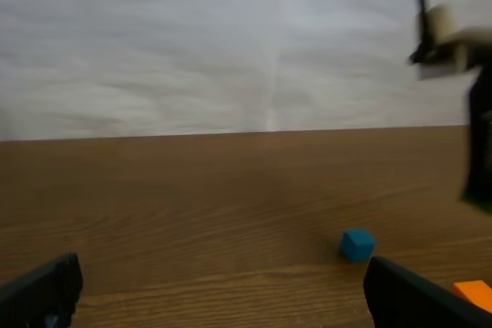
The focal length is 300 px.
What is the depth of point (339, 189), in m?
0.48
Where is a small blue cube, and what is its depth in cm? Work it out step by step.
Pixel: (358, 242)
Endpoints: (342, 245), (374, 245)
Size in the image = 374 - 342 = 32 px
Real size ≈ 3.5 cm
Depth = focal length × real size / size in the image = 300 × 3.5 / 32 = 32.8 cm
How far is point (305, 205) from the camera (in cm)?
44.0
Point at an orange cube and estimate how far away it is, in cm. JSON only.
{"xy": [474, 291], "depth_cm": 23.1}
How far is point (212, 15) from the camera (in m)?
0.55
